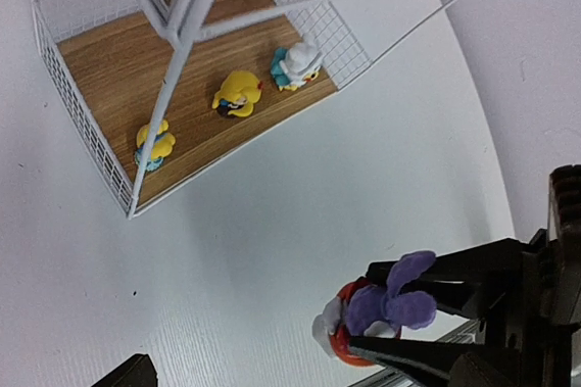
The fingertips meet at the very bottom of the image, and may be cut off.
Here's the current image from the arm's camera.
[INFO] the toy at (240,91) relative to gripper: 2.3 inches left; 1.9 inches up; 9.7 inches forward
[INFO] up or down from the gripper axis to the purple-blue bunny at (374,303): down
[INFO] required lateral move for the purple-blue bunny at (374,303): right
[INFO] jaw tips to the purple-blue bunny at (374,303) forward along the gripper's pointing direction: 2.7 inches
